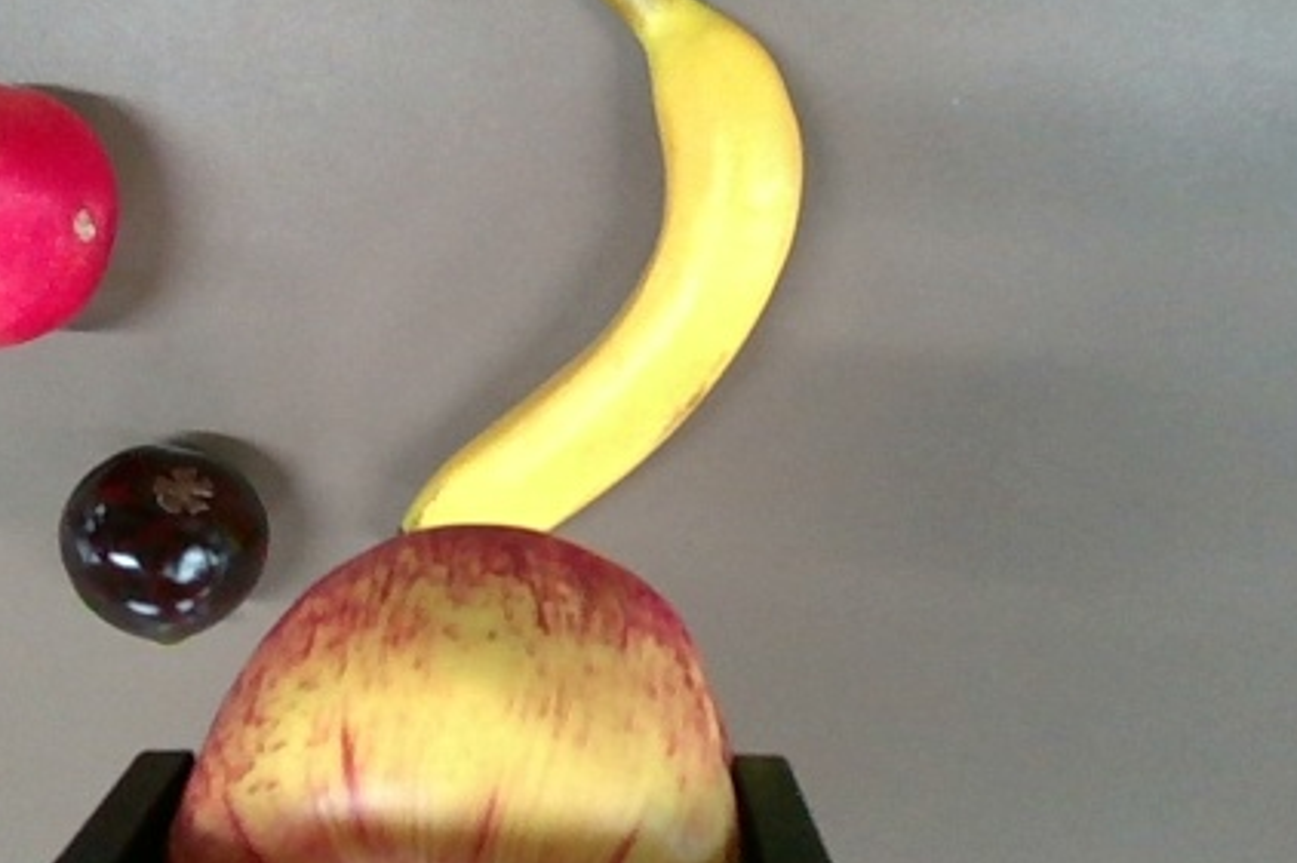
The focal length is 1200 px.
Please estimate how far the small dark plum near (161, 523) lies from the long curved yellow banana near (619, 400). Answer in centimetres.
13.8 cm
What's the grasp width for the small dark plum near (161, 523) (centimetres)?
5.9 cm
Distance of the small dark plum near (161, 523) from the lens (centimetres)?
34.8 cm
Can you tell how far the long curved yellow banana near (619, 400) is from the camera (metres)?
0.343 m
